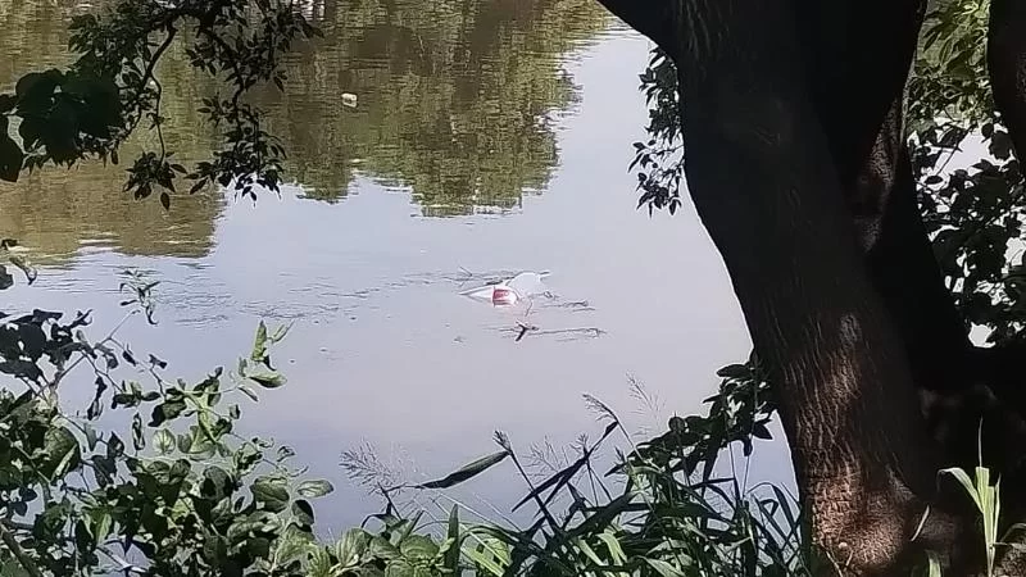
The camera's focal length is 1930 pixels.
Is the green leaf seen at (467, 472)'s width under 1.7cm? -> No.
